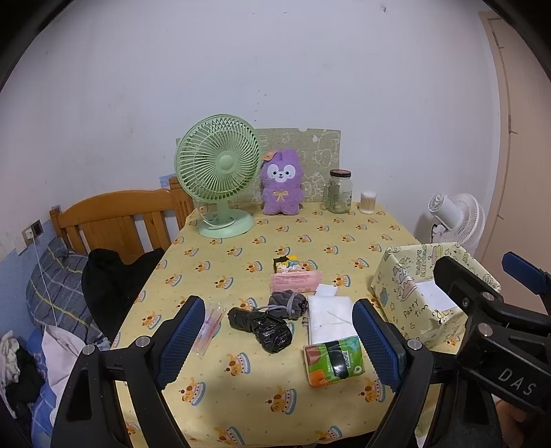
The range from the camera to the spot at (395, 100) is 59.9 cm.
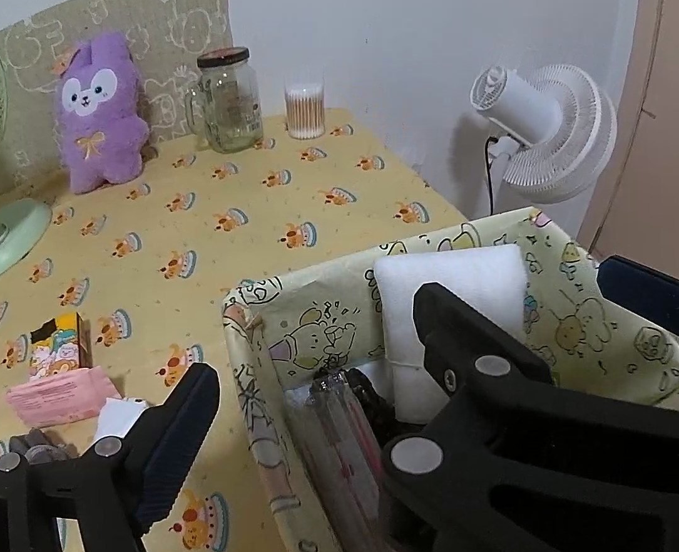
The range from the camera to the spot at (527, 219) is 21.8 cm.
